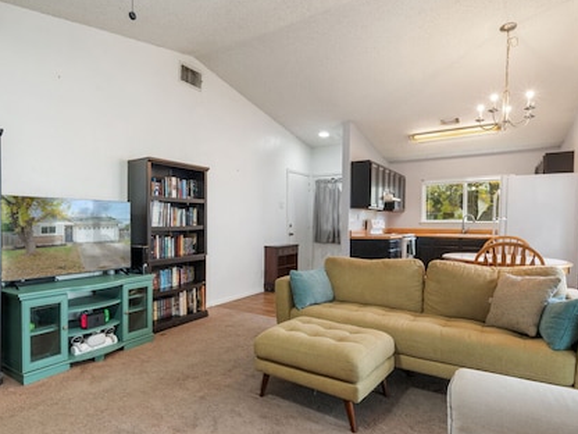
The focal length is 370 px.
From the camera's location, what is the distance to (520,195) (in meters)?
5.20

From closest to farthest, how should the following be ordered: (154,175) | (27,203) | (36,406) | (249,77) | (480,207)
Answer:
(36,406) < (27,203) < (154,175) < (249,77) < (480,207)

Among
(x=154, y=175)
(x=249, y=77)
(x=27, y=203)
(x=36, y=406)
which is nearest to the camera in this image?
(x=36, y=406)

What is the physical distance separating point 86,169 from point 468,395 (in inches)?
130

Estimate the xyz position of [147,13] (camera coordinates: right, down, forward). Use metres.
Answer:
(-1.24, -1.77, 3.04)

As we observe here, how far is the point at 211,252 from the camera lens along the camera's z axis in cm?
464

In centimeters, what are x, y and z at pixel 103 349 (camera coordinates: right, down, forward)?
(-153, 109, 287)

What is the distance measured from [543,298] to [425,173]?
4.86m

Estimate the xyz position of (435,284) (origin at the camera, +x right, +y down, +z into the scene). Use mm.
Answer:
(1082, 509, 3009)

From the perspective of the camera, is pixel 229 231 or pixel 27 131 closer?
pixel 27 131

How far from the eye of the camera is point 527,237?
5147 mm

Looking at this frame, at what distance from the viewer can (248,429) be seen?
2.05 meters

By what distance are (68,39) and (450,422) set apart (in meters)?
3.78

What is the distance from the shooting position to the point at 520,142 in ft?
20.3

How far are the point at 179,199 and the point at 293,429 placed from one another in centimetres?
258

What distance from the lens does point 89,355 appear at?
9.08 feet

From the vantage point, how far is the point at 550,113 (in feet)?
17.6

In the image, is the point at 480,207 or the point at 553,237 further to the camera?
the point at 480,207

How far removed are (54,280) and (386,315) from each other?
2.67 m

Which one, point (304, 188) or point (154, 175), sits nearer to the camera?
point (154, 175)

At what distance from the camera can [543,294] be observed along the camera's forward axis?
250 cm

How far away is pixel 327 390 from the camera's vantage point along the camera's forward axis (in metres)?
2.14

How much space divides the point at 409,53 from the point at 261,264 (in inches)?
133
